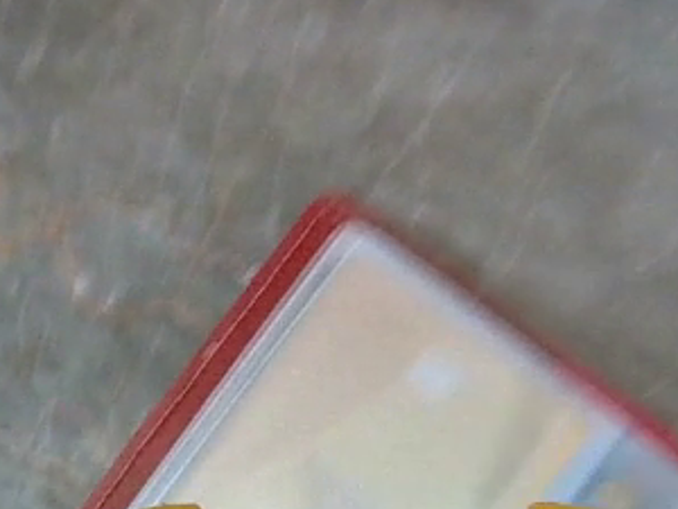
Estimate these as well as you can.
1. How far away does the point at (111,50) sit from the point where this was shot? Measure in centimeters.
21.1 centimeters
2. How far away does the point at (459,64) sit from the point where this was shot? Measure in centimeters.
18.6 centimeters
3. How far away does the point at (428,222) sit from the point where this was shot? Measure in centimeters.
18.1 centimeters
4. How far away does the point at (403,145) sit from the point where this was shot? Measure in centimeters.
18.6 centimeters
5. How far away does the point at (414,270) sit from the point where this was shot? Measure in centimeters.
17.2 centimeters
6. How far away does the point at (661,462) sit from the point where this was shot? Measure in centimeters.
15.4 centimeters
